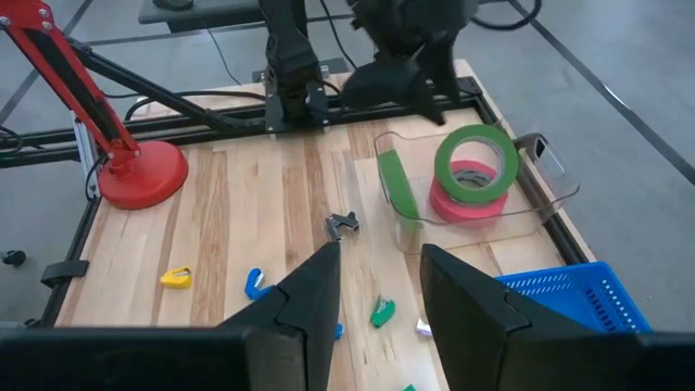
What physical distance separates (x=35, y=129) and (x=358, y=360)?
2.666 m

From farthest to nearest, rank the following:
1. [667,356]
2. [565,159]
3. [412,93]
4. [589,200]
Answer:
[565,159] > [589,200] > [412,93] > [667,356]

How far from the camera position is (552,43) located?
8.195 feet

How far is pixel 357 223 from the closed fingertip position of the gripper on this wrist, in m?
0.430

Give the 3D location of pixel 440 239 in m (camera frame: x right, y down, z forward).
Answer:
(0.130, 0.058, 0.496)

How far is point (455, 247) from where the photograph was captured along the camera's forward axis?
1.738ft

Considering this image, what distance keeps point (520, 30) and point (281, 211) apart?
2.816m

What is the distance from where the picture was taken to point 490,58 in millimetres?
2423

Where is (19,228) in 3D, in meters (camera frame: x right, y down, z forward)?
(-1.523, 0.143, 1.623)

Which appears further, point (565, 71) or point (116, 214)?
point (565, 71)

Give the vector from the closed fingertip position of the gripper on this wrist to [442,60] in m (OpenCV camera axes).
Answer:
(0.094, -0.170, 0.280)

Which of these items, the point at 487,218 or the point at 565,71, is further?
the point at 565,71

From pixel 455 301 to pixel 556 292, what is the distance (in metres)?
0.486

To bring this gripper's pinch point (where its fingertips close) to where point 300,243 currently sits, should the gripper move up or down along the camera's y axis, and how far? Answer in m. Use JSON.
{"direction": "down", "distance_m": 0.053}

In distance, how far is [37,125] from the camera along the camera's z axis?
7.186 feet

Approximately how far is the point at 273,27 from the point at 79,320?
513 mm

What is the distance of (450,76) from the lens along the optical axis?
0.403m

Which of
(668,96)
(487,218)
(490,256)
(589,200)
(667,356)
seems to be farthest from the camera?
(668,96)

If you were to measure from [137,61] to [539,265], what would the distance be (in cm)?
295.9

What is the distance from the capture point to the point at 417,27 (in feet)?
1.113

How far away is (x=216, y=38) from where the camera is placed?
2.727m

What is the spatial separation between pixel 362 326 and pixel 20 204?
2.055m

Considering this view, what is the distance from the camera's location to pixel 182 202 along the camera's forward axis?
0.609 metres

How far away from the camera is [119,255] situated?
21.48 inches

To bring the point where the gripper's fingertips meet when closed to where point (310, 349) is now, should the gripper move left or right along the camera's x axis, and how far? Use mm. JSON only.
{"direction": "left", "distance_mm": 17}

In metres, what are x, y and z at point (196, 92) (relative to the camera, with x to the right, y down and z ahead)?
(-0.337, -0.234, 0.783)

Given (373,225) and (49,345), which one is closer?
(49,345)
